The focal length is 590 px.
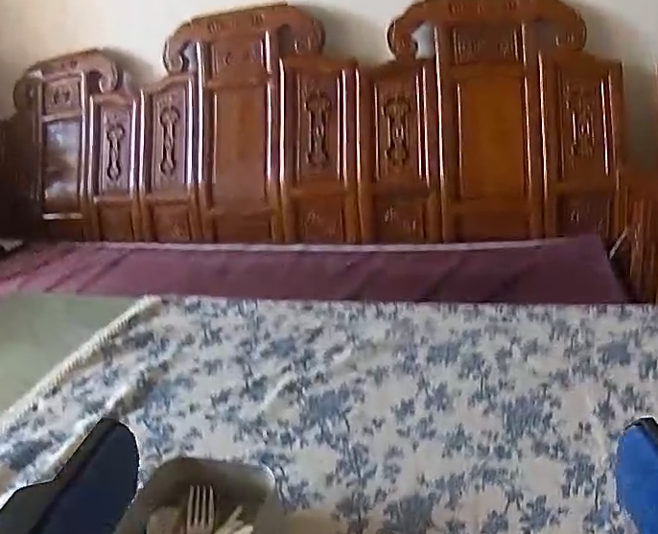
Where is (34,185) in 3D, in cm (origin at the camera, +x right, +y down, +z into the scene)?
(-109.2, -29.5, 197.6)

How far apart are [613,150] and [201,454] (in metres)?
1.24

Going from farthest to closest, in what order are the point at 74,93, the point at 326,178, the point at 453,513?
the point at 74,93 → the point at 326,178 → the point at 453,513

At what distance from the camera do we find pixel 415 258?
1.42 meters

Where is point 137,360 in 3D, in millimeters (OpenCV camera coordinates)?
(-290, 141, 852)

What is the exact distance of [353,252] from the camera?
1.50 m

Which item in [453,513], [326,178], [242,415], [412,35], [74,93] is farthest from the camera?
[74,93]

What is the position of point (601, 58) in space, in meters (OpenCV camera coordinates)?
(0.695, -0.542, 1.339)

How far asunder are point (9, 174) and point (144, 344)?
5.030 ft

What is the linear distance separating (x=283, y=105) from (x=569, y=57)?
79.4cm

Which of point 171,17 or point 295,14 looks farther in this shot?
point 171,17

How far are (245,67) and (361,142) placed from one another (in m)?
0.42

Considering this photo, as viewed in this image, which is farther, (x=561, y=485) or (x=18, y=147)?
(x=18, y=147)

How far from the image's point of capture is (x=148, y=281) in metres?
1.49

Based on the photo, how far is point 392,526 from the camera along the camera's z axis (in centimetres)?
50.0

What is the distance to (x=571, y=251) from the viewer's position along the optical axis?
4.388 ft

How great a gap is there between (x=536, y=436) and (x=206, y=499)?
348mm

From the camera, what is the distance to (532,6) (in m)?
1.36

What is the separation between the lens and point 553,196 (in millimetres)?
1430

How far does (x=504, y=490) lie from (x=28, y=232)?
1999 mm

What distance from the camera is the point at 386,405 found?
0.69m

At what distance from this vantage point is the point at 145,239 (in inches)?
72.15

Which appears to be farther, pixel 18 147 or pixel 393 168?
pixel 18 147
